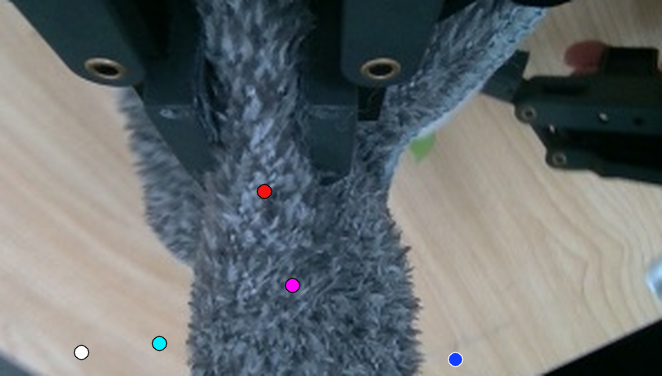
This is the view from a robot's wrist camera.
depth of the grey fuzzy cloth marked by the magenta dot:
96 mm
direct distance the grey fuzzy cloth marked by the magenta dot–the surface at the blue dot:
312 mm
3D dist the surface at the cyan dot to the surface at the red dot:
287 mm
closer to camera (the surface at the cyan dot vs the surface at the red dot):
the surface at the red dot
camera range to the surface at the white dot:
327 mm
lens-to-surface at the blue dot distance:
371 mm
